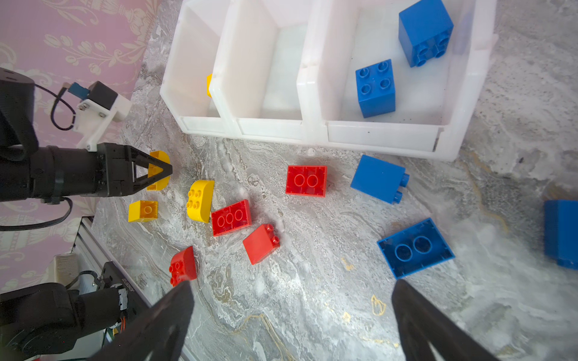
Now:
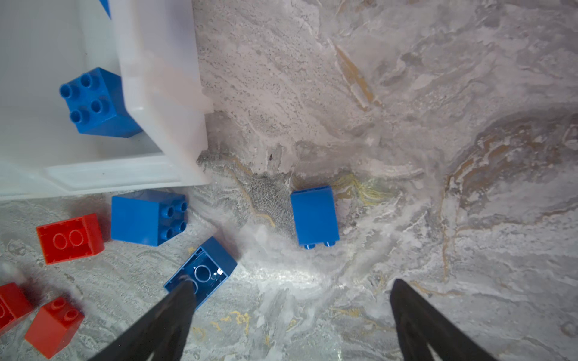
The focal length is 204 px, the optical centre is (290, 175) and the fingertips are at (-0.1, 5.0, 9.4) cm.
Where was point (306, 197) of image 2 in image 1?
out of view
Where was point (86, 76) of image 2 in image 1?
[383, 63]
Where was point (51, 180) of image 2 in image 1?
[327, 130]
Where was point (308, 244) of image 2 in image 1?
[572, 260]
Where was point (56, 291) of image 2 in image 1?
[266, 218]
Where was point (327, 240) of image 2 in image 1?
out of view
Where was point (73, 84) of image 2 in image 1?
[369, 68]
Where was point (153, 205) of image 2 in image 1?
[399, 169]
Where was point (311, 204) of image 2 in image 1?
out of view
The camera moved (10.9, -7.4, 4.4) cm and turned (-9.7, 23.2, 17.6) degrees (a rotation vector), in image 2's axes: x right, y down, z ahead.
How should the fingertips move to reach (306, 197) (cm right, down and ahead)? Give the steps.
Match in image 1: out of view, so can't triangulate
Depth ≈ 15.2 cm
Right of the camera = (x − centre x) × depth / focal length = (306 − 290) × 15.2 / 204 = 1.2 cm
Down from the camera = (y − centre y) × depth / focal length = (197 − 175) × 15.2 / 204 = 1.6 cm
Offset = (right, down, depth) − fingertips = (1.2, 1.6, 15.2) − (-0.1, 5.0, 9.4) = (1.3, -3.4, 5.8) cm
Would the fingertips close on that exact spot? no
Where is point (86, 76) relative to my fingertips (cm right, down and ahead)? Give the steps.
Match in image 1: (383, 63)
Lens distortion: small
With the camera's turn undone = (383, 63) rotated by (9.7, -23.2, -17.6) degrees = (257, 10)
Parallax in x = 257 − 86 = 171 px
Pixels from centre = 257 − 290 = -33 px
Depth = (focal length × move right − pixels from centre × move ahead) / parallax = (204 × 10.9 − (-33) × 4.4) / 171 = (2223.6 − (-145.2)) / 171 = 2368.8 / 171 = 13.9 cm
Right of the camera ≈ -14.0 cm
Down from the camera ≈ -6.3 cm
Offset = (right, down, depth) − fingertips = (-14.0, -6.3, 13.9) − (-0.1, 5.0, 9.4) = (-13.9, -11.3, 4.5) cm
Would the fingertips close on that exact spot? no
